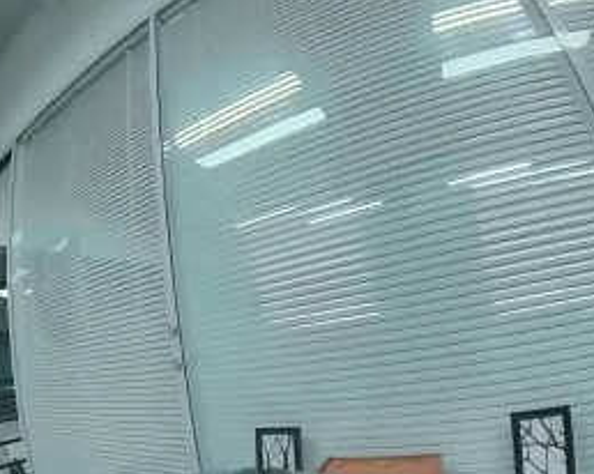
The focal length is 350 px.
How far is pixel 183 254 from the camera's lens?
0.938 m

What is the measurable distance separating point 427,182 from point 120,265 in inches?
36.26

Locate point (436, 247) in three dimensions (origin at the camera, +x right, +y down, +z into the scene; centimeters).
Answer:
(27.7, 1.5, 67.7)

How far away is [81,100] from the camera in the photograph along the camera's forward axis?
1.367 metres

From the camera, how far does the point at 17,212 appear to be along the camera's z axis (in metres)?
1.469

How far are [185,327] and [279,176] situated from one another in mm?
472

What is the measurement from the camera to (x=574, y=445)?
485 millimetres

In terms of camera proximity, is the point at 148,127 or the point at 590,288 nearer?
the point at 590,288

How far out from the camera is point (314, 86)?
0.870m

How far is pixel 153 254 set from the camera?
3.241 feet

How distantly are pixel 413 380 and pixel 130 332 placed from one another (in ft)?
2.709

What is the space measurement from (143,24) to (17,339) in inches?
58.80

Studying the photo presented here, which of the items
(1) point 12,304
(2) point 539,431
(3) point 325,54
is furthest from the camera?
(1) point 12,304

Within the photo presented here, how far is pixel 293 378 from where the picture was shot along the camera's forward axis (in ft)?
2.424

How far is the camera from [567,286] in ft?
1.844

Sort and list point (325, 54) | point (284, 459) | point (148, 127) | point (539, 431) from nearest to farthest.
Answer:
point (539, 431) → point (284, 459) → point (325, 54) → point (148, 127)

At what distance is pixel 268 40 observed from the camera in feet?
3.171

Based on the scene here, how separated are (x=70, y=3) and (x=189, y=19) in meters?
1.179

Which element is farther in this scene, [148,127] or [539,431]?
[148,127]

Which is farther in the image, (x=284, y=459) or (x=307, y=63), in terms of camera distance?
(x=307, y=63)

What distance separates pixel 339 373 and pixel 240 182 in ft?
1.744

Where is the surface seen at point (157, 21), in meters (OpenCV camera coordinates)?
(-0.508, -0.840, 1.204)

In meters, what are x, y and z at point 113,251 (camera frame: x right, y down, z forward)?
(-0.607, 0.035, 1.073)
